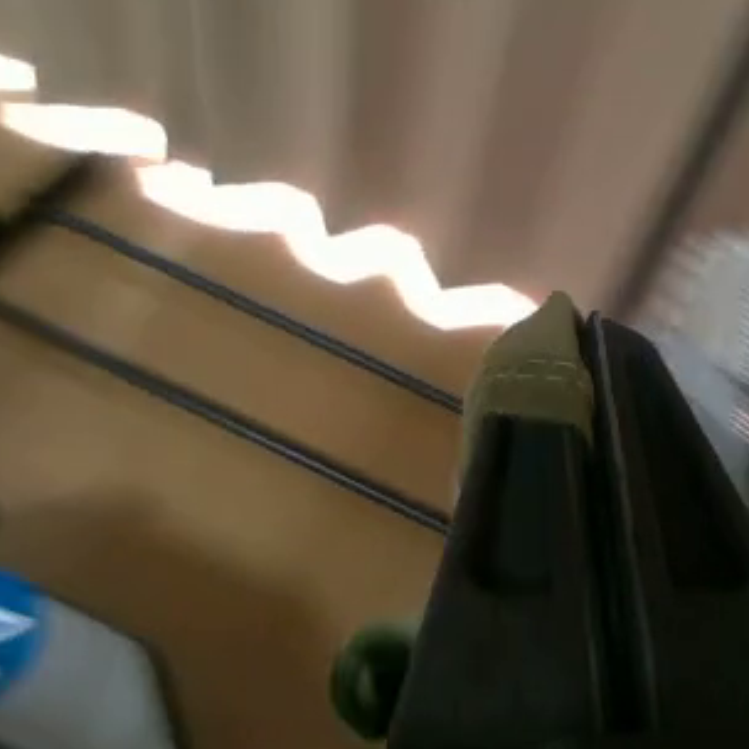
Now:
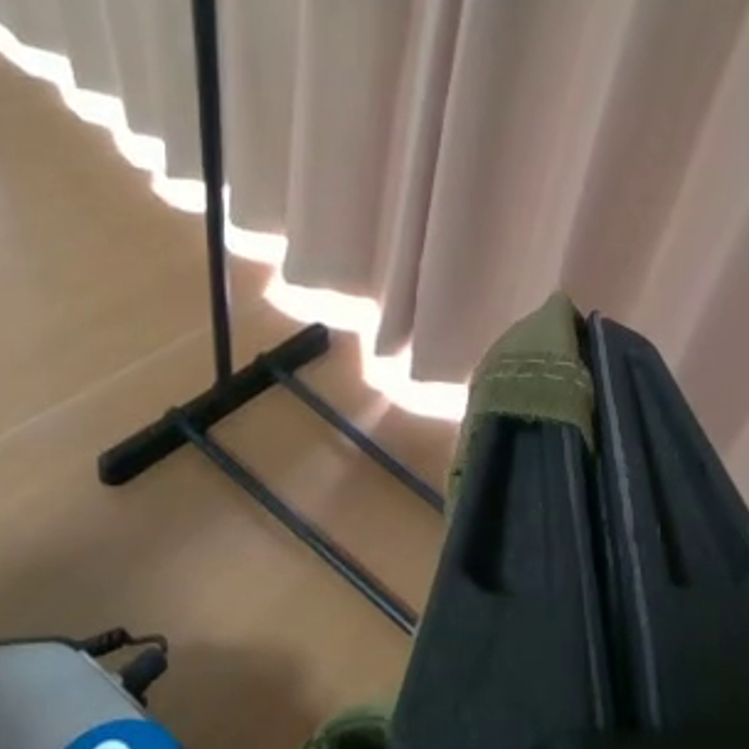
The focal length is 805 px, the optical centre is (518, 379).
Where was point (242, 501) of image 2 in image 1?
[45, 354]
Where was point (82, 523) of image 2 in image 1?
out of view
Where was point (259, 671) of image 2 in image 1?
[111, 519]
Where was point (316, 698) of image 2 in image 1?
[172, 525]
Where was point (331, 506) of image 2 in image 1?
[150, 340]
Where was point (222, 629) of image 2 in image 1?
[58, 488]
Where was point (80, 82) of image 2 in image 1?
out of view
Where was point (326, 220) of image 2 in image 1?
[60, 18]
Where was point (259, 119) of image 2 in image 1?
out of view
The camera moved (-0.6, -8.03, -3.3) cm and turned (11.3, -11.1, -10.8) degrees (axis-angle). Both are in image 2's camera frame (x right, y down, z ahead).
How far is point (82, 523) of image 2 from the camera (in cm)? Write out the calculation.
In image 1: out of view, so can't triangulate
Estimated depth ≈ 95.8 cm
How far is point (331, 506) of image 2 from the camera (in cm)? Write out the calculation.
In image 1: (150, 340)
Lens distortion: small
Corrected for the turn = (150, 340) rotated by (-11.3, 11.1, 10.8) degrees = (322, 446)
Disparity in y = 446 - 506 = -60 px
Pixels from centre = 446 - 379 = 67 px
Depth = (focal length × move down - pixels from centre × move ahead) / disparity = (805 × (-8.03) - 67 × (-3.3)) / (-60) = (-6464.15 - (-221.1)) / (-60) = -6243.05 / (-60) = 104.1 cm
